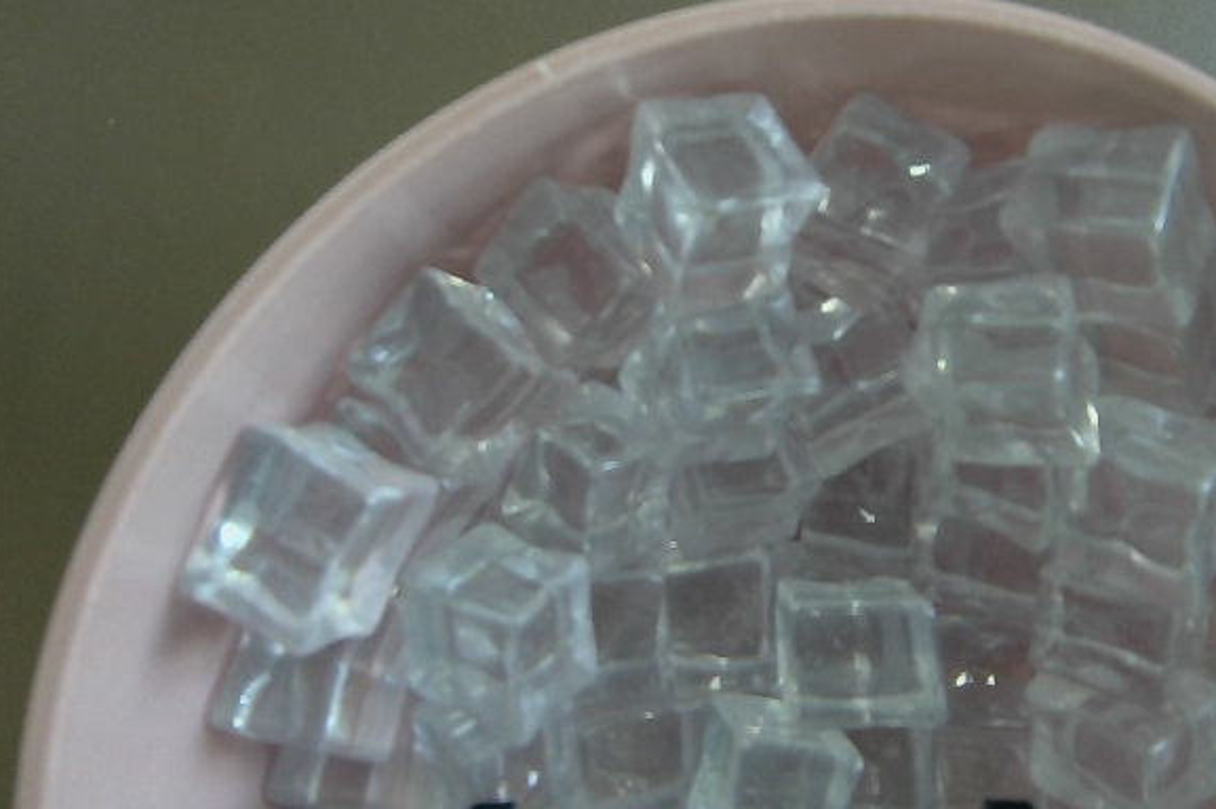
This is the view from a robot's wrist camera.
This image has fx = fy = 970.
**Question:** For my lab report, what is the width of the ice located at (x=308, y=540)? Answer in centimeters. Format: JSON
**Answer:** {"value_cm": 2.5}

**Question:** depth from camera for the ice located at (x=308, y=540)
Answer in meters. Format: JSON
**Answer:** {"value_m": 0.125}

